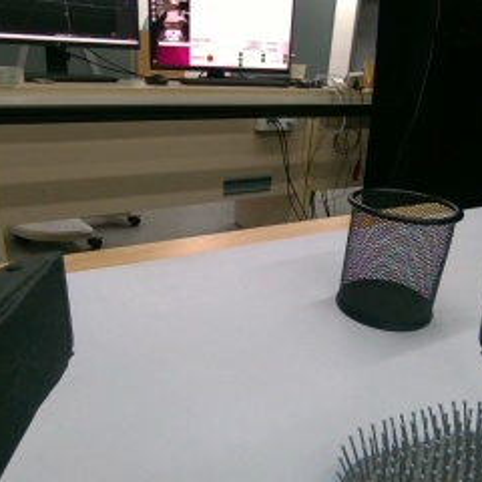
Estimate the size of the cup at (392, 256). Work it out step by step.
Real span ~ 12.7 cm
Edges: (375, 328), (409, 191)
Span in the image = sqrt((409 - 375)**2 + (328 - 191)**2) = 141 px
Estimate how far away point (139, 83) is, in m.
1.57
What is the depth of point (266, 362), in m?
0.32
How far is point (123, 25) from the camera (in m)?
1.68
